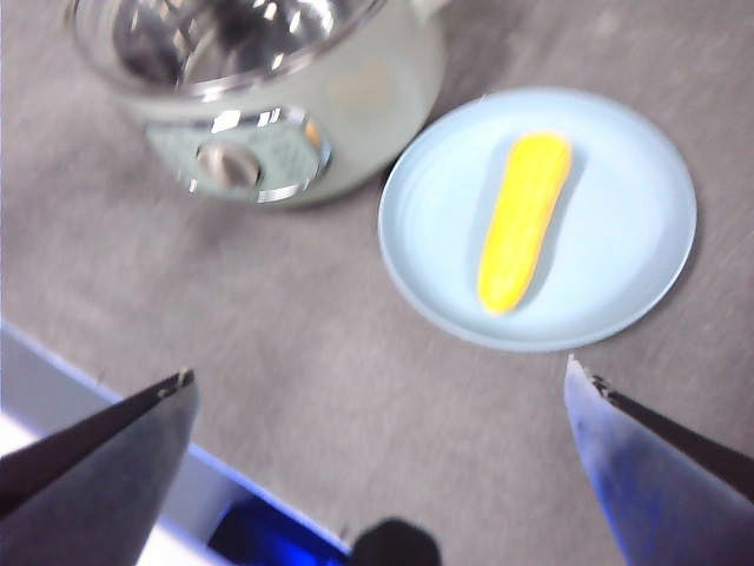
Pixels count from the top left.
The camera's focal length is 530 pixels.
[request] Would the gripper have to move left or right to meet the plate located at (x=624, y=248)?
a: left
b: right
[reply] b
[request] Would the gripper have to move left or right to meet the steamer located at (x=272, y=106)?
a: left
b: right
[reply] a
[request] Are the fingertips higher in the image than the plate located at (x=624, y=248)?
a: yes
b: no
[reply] b
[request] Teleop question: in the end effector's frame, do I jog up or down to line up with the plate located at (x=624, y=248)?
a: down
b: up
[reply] a
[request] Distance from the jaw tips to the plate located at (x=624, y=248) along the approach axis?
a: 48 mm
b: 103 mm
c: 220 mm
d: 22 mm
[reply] c
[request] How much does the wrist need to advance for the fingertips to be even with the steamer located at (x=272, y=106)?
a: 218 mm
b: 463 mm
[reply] a
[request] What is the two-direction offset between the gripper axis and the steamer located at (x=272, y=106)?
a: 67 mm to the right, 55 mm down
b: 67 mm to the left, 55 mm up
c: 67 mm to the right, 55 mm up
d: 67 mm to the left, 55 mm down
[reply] b
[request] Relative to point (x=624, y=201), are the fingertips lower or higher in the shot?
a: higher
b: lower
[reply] b
